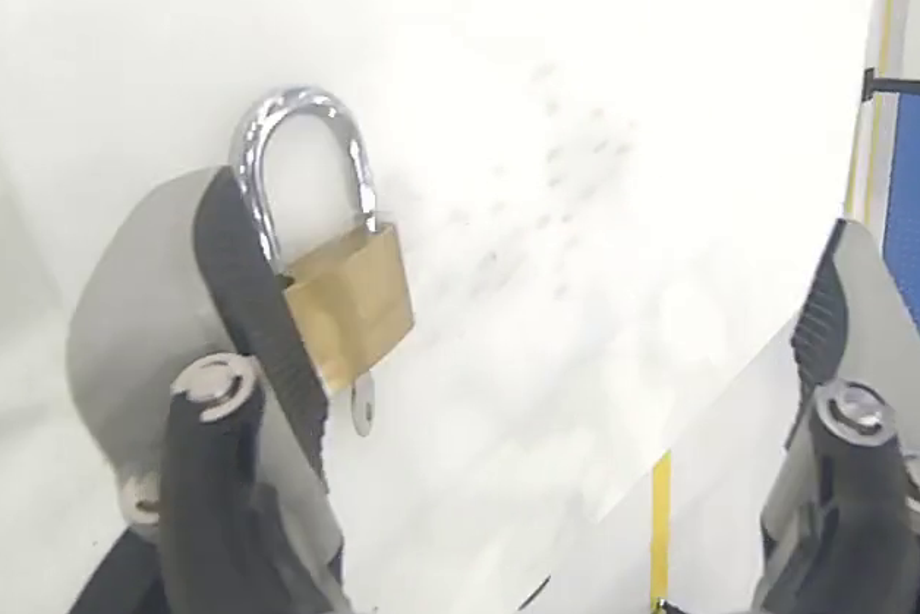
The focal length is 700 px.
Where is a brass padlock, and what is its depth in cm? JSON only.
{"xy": [347, 290], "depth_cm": 17.9}
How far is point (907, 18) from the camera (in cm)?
273.5
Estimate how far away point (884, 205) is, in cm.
301.5
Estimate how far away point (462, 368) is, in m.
0.244
